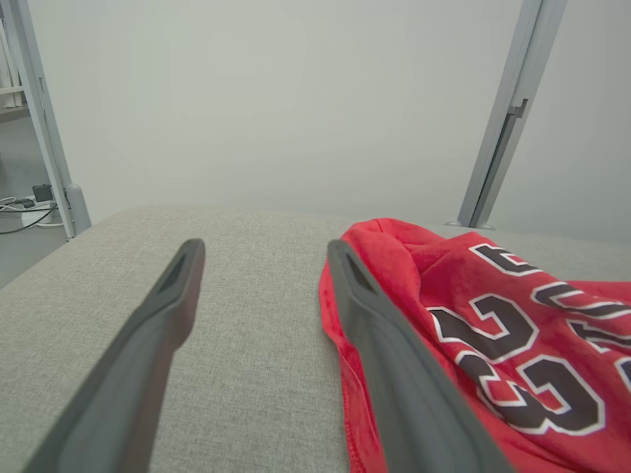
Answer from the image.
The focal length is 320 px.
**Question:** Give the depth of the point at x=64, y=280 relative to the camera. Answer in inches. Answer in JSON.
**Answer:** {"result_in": 11.5}

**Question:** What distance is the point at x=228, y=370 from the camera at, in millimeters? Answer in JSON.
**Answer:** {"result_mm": 219}

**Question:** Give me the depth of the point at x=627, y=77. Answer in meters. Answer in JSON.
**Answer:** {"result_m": 0.592}

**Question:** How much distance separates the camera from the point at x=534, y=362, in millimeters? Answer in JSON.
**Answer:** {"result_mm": 206}

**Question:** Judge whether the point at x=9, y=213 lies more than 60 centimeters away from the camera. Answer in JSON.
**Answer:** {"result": true}

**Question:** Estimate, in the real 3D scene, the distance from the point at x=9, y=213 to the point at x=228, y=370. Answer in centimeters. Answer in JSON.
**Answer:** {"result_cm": 144.0}

